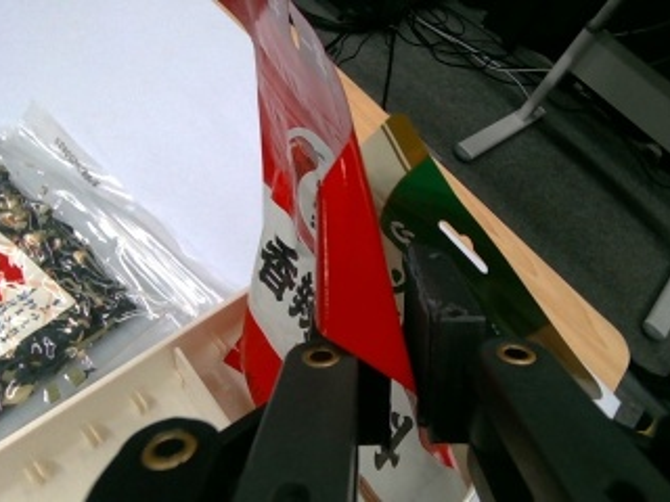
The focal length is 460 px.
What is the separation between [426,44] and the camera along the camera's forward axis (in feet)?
5.838

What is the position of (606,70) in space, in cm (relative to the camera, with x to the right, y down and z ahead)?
(85.7, -57.3, 139.4)

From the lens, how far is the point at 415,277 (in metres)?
0.089

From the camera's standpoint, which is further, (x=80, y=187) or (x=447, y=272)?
(x=80, y=187)

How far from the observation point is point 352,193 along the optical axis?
0.335ft

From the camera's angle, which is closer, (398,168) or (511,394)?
(511,394)

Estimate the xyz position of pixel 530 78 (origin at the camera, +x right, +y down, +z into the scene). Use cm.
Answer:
(82.1, -72.4, 186.6)

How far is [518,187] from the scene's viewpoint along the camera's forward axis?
1499 mm

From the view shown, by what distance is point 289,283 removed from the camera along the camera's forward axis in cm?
17.5

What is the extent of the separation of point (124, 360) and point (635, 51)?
1.767 meters

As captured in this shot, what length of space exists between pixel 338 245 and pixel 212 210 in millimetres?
260

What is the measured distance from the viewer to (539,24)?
185.7 centimetres

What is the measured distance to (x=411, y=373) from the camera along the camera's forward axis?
76 millimetres

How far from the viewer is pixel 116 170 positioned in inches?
12.91

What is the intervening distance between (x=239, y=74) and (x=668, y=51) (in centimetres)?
176.2

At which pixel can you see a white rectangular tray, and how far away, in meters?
(68, 440), 0.221 meters

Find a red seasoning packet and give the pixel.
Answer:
(329, 210)

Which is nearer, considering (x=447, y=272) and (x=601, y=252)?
(x=447, y=272)

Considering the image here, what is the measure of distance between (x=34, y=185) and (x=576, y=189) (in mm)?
1670
